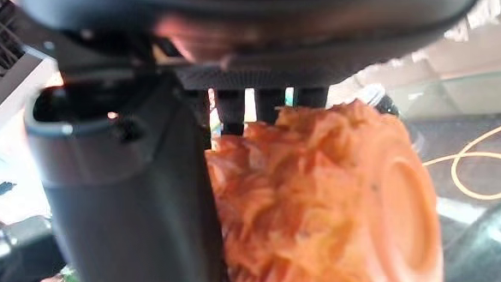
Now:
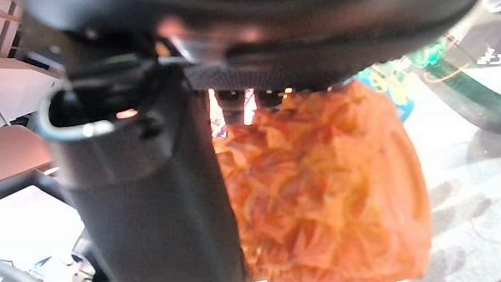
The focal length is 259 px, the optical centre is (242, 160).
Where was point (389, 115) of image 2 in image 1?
moved
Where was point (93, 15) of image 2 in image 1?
on the gripper
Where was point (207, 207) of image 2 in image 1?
moved
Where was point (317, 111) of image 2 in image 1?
moved
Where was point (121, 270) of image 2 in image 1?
on the gripper
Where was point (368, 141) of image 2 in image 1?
moved
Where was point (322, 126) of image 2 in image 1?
moved
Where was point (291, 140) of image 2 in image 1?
moved
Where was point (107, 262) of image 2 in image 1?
on the gripper
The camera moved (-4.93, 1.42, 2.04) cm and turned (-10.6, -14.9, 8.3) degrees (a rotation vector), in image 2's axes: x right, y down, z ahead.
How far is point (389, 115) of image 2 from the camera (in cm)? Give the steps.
Same point in image 1: it moved, so can't triangulate
Depth by eye ≈ 10.3 cm
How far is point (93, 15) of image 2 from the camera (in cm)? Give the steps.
Same point in image 1: it moves with the camera, so can't triangulate
Depth by eye ≈ 4.6 cm
